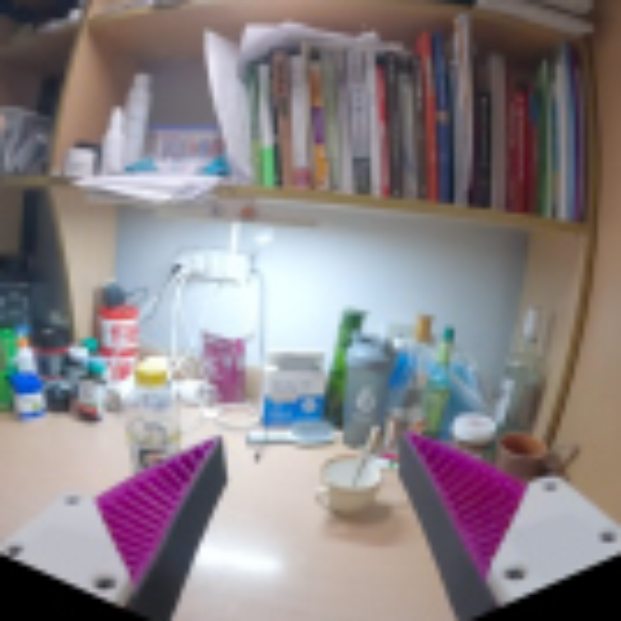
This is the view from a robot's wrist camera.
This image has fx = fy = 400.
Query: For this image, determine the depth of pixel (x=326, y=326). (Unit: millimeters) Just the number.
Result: 1059
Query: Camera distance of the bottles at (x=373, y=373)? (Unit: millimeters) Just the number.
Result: 740
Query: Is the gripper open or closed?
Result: Open
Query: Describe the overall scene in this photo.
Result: A gripper with two magenta-lined fingers reaches over a light wooden desk with a cup on it and many bottles and containers along the back. Above the desk is a wooden shelf filled with books and papers. A light brightens the wall behind the desk.
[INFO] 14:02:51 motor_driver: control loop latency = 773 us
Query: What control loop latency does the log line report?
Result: 773 us
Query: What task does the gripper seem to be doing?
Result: Probably reaching for the cup
